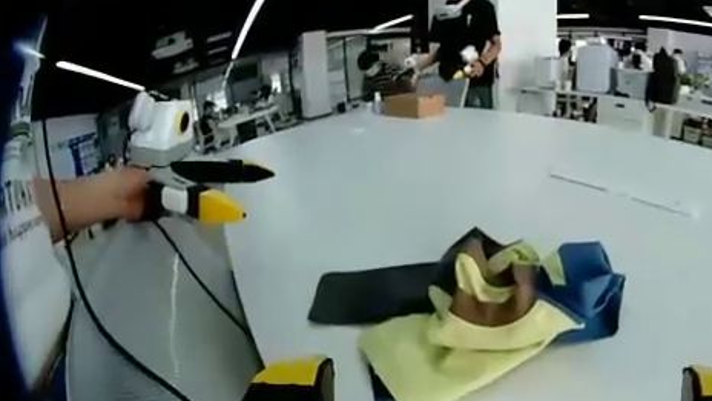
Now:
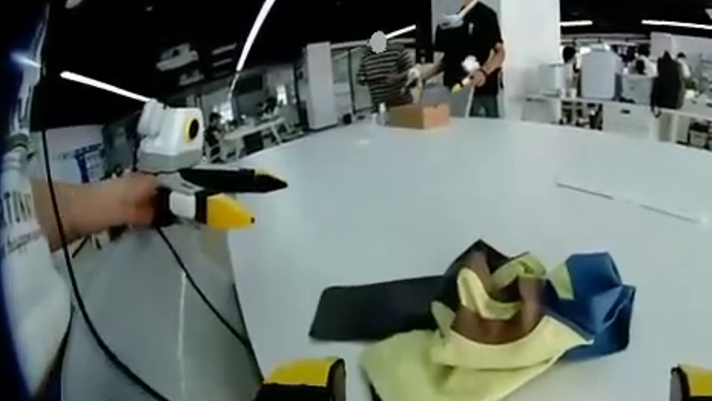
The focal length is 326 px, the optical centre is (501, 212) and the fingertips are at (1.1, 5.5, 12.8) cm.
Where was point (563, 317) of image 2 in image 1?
[556, 301]
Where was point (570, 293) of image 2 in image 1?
[563, 279]
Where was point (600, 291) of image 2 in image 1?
[591, 277]
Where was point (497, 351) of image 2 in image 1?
[493, 332]
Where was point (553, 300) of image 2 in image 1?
[546, 285]
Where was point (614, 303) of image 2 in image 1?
[604, 290]
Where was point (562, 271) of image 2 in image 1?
[555, 258]
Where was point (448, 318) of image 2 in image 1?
[446, 302]
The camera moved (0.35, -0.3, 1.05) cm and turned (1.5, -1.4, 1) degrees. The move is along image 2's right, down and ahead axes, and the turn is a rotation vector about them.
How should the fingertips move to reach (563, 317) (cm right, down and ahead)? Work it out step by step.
Match in image 1: (556, 301)
Lens distortion: small
Corrected for the turn = (556, 301) rotated by (-1.5, 1.4, -1) degrees = (566, 310)
Shift in y = 310 - 317 = -7 px, too small to triangulate
Depth by eye: about 22.7 cm
Right of the camera: about 4.5 cm
Down from the camera: about 7.7 cm
Offset = (right, down, depth) - fingertips = (4.5, 7.7, 22.7) - (1.1, 5.5, 12.8) = (3.4, 2.2, 9.9) cm
Would the fingertips close on that exact spot? no
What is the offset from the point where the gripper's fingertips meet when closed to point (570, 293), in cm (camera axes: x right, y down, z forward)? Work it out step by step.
Match in image 1: (563, 279)
Lens distortion: small
Corrected for the turn = (563, 279) rotated by (-1.5, 1.4, -1) degrees = (573, 287)
Shift in y = 287 - 293 = -6 px, too small to triangulate
Depth by eye: about 25.2 cm
Right of the camera: about 5.5 cm
Down from the camera: about 6.5 cm
Offset = (right, down, depth) - fingertips = (5.5, 6.5, 25.2) - (1.1, 5.5, 12.8) = (4.4, 1.0, 12.4) cm
Would the fingertips close on that exact spot? no
